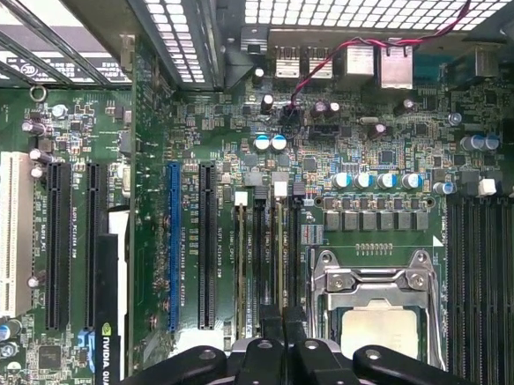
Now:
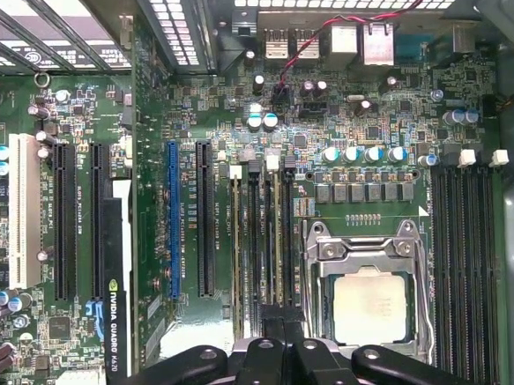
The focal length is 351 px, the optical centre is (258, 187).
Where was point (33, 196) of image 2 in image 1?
[26, 216]
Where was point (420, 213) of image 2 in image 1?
[435, 243]
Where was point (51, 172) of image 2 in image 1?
[45, 191]
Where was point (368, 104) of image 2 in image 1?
[382, 128]
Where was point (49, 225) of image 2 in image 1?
[42, 248]
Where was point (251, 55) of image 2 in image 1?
[260, 73]
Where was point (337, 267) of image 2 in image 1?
[345, 299]
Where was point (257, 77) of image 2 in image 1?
[266, 97]
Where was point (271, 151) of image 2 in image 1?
[278, 176]
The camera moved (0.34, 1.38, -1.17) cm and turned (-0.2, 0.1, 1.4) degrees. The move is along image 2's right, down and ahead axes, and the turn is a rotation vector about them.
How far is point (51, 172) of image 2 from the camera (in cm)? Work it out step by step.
Same point in image 1: (45, 191)
Lens distortion: small
With the camera's turn undone = (45, 191) rotated by (0.2, -0.1, -1.4) degrees = (44, 195)
Parallax in y = 195 - 172 = 23 px
Pixels from centre = 195 - 187 = 8 px
Depth = (focal length · move down - pixels from centre · move ahead) / parallax = (351 · 1.38 - 8 · (-1.17)) / 23 = (484.38 - (-9.36)) / 23 = 493.74 / 23 = 21.5 cm
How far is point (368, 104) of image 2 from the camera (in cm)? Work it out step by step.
Same point in image 1: (382, 128)
Lens distortion: small
With the camera's turn undone = (382, 128) rotated by (0.2, -0.1, -1.4) degrees = (380, 124)
Parallax in y = 124 - 104 = 20 px
Pixels from centre = 124 - 187 = -63 px
Depth = (focal length · move down - pixels from centre · move ahead) / parallax = (351 · 1.38 - (-63) · (-1.17)) / 20 = (484.38 - 73.71) / 20 = 410.67 / 20 = 20.5 cm
